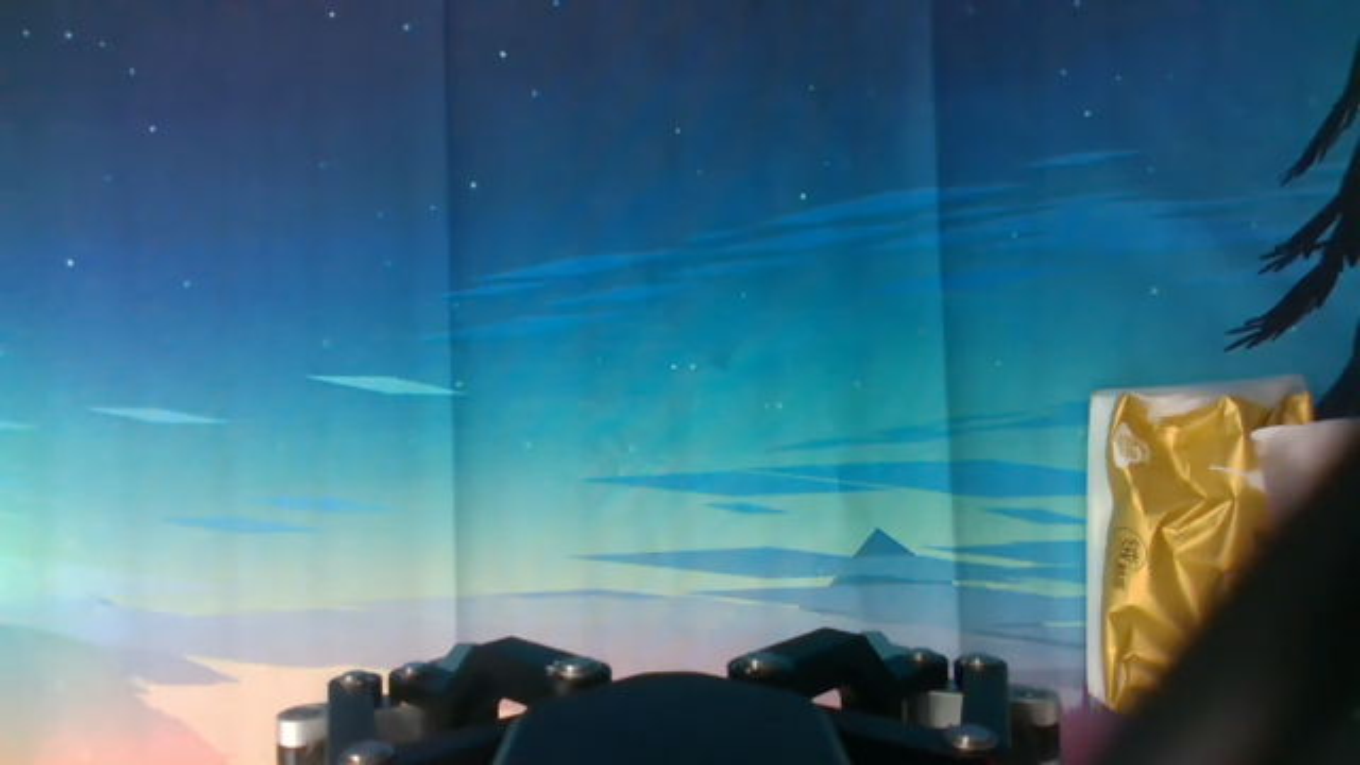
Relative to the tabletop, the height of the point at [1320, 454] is 6 centimeters.
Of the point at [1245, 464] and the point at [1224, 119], the point at [1245, 464] is higher.
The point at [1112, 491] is 3 centimeters above the tabletop.
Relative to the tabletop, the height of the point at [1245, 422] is 5 centimeters.
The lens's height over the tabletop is 43 centimeters.
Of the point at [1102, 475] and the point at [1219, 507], the point at [1219, 507] is higher.
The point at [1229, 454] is 6 centimeters above the tabletop.
